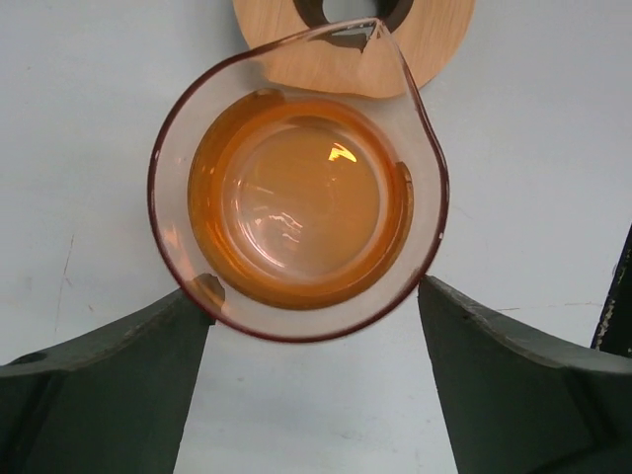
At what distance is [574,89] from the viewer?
0.215m

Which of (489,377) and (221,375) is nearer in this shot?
(489,377)

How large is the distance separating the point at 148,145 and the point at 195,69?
5.0cm

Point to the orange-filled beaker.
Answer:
(296, 197)

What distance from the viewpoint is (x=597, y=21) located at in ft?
0.697

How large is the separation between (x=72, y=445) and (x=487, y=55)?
24.4cm

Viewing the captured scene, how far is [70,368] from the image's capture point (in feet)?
0.224

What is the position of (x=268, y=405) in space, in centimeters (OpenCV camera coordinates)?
(-3.1, 9.8, 22.8)

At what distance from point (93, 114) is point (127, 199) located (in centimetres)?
5.1

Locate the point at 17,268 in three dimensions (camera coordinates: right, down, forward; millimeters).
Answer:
(-175, 16, 222)

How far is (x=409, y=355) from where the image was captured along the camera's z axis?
22.7 cm

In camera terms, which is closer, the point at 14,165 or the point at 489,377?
the point at 489,377

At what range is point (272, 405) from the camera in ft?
0.750

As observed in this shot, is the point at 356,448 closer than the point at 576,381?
No

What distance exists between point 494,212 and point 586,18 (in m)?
0.118

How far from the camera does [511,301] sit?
225mm

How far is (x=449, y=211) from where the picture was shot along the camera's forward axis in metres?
0.220

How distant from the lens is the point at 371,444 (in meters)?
0.231
